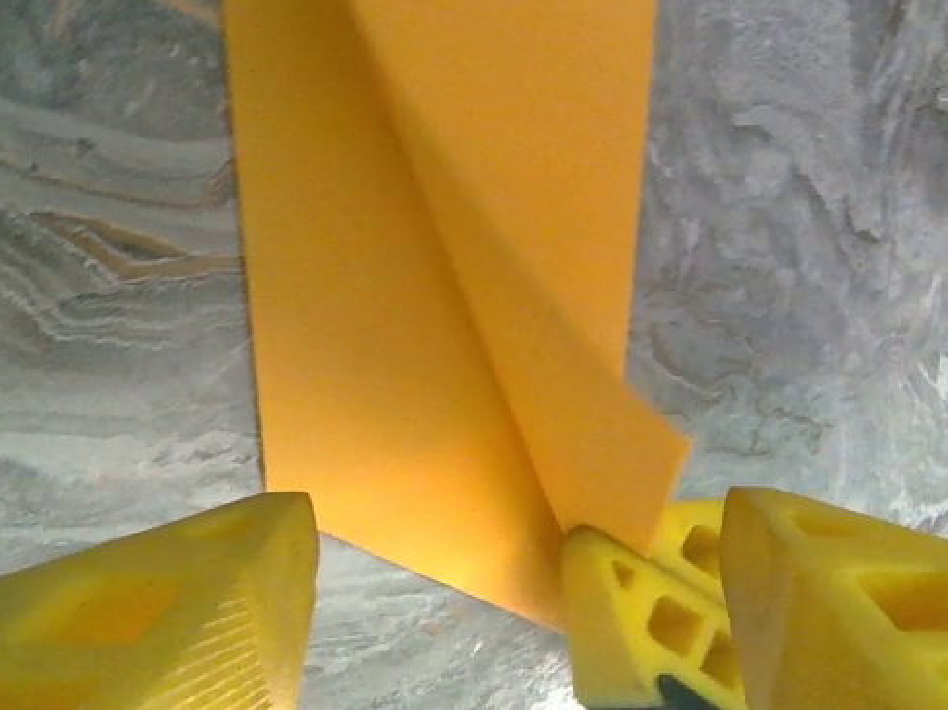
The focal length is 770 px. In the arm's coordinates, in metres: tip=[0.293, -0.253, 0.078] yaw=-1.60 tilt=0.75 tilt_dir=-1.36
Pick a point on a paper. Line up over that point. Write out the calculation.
Paper: at (441, 92)
Where the gripper would land: (286, 371)
Offset right in the image ≈ 0.035 m
Offset up in the image ≈ 0.047 m
Image right, in the arm's axes = (cos(yaw), sin(yaw)) = (cos(-1.60), sin(-1.60)) = (-0.029, -1.000)
Image up, in the arm's axes = (-sin(yaw), cos(yaw)) = (1.000, -0.029)
Move = offset right * image right + offset up * image up = 0.035 * (-0.029, -1.000) + 0.047 * (1.000, -0.029) = (0.046, -0.036) m
New position = tip + move = (0.293, -0.253) + (0.046, -0.036) = (0.339, -0.289) m
Distance to move = sqrt(0.046^2 + (-0.036)^2) = 0.058 m
Lined up before the move (within 0.02 m)? 0.058 >= 0.02, so no
